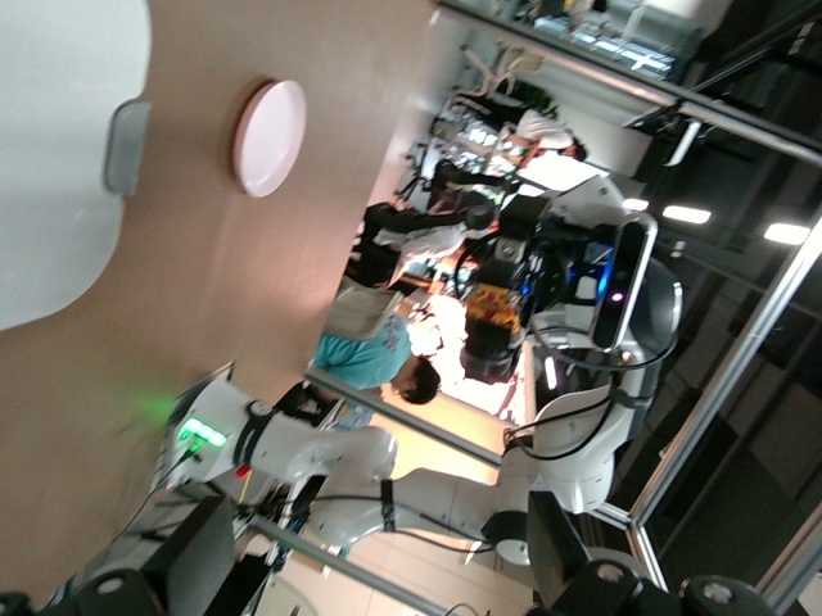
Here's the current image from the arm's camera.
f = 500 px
Give me the in-plane correction for aiming the gripper at the box at (52, 154). I need it in centimetres.
19.6 centimeters to the left and 14.2 centimeters up.
How far in the gripper's pointing direction does the box at (52, 154) lie beyond the fingertips? I need it in centimetres.
Approx. 12.9 centimeters.
